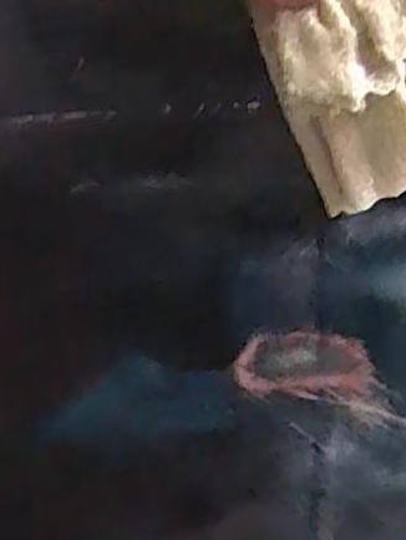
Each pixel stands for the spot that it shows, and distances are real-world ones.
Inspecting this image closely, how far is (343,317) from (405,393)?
0.126 feet

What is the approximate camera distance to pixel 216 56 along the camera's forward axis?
0.29 meters

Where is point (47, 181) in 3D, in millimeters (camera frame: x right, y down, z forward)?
(-61, -36, 305)

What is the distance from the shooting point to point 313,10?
0.27 metres

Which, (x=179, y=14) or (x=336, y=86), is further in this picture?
(x=179, y=14)

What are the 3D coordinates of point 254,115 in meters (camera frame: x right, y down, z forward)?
(0.020, -0.059, 0.288)

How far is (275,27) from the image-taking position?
27.7 centimetres

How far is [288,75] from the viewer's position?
266 millimetres

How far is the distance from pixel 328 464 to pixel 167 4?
0.616 feet

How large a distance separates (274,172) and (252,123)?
0.02 metres

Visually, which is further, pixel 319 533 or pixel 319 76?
pixel 319 533

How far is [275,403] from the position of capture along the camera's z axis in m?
0.30

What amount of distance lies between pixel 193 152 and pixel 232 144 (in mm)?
15

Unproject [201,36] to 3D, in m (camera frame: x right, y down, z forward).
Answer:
(-0.001, -0.090, 0.290)

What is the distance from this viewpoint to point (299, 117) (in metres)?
0.27

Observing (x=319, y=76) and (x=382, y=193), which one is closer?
(x=319, y=76)

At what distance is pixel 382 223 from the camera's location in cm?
30.0

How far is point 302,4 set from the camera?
275mm

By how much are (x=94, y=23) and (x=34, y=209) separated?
80 mm

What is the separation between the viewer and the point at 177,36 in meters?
0.29
